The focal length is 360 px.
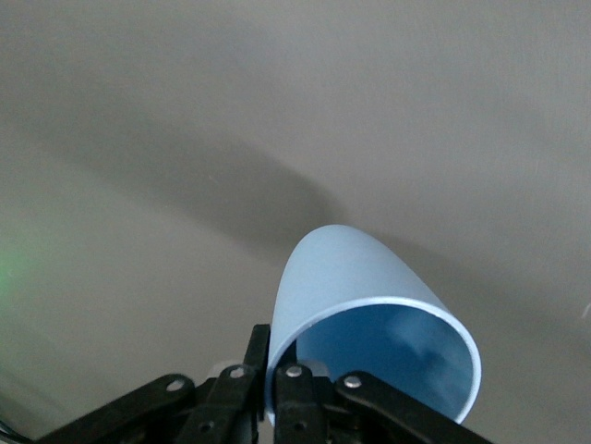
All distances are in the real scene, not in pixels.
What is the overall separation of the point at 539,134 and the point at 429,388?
165 mm

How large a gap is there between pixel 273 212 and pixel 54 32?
0.696ft

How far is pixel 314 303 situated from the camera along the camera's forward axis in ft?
0.43

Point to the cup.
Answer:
[355,306]

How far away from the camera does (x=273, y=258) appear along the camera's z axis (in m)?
0.30

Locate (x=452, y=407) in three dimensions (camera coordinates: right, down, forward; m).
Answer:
(0.061, 0.072, 0.141)

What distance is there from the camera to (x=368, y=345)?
193 millimetres

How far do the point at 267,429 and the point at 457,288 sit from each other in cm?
27.9

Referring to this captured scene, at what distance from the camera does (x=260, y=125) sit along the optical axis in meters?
0.26

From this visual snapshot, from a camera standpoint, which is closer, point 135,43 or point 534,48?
point 534,48

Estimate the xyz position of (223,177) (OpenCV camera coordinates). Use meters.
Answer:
(-0.060, -0.039, 0.283)

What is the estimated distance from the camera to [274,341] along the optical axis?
0.13 metres

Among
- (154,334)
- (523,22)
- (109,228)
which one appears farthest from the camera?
(154,334)

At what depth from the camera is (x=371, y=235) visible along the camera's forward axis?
271 mm

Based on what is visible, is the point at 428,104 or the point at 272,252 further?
the point at 272,252

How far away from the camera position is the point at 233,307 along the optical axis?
340 millimetres

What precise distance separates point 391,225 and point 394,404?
6.98 inches

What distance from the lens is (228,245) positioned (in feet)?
1.02
